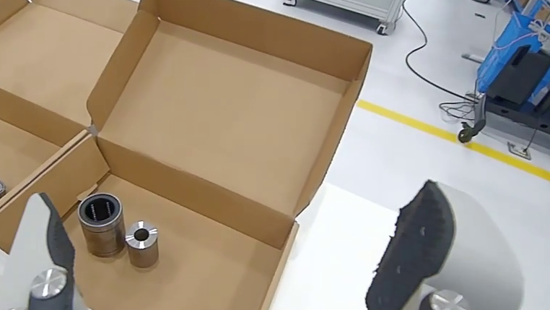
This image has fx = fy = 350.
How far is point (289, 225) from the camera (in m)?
0.449
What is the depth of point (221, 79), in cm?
48.8
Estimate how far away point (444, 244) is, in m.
0.079
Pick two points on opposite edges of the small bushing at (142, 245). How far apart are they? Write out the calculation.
Physical size ≈ 6.1 cm
Endpoints: (142, 221), (142, 268)
Apparent size = 268 - 221 = 47 px
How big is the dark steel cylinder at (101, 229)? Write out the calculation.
Physical size ≈ 8.3 cm
Endpoints: (98, 193), (105, 257)
Apparent size = √((105 - 98)² + (257 - 193)²) = 64 px
